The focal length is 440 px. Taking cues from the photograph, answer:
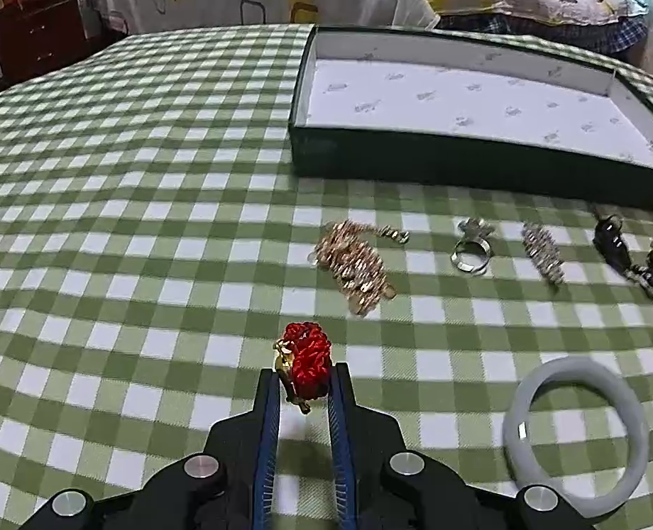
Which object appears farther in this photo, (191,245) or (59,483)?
(191,245)

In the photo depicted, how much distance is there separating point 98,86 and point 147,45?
20.4 cm

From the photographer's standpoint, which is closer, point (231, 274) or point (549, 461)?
point (549, 461)

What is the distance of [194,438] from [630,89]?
477 mm

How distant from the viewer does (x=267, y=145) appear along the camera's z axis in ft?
0.915

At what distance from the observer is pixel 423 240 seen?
0.220 metres

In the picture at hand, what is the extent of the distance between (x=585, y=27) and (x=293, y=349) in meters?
1.303

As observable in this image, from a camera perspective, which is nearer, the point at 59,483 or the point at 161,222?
the point at 59,483

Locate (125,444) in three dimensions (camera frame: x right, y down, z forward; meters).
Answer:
(-0.075, 0.068, 0.141)

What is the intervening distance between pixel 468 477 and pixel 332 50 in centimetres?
37.5

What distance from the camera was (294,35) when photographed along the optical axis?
0.445 meters

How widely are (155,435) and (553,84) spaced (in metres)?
0.461

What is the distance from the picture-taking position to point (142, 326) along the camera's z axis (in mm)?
180

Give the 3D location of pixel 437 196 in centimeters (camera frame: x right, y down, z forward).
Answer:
(6.5, -4.0, 24.6)

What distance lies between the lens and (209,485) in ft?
0.220

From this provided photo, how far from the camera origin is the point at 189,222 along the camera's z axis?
0.745 ft

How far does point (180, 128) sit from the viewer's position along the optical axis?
0.975 ft

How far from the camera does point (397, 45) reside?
1.233 feet

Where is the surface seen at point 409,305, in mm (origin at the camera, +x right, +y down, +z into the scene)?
(37, 18, 191)

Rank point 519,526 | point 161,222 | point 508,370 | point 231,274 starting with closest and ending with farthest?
point 519,526 → point 508,370 → point 231,274 → point 161,222

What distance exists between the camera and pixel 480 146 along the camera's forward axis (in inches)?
8.94

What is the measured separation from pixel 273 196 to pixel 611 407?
20.5cm

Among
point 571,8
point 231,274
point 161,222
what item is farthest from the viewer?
point 571,8
